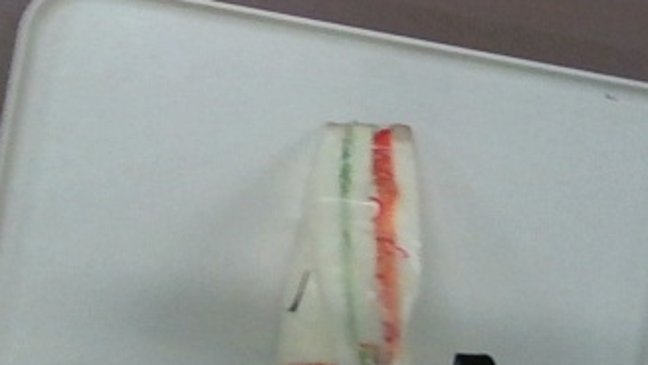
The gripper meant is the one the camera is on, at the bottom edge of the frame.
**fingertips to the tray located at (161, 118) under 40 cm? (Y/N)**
Y

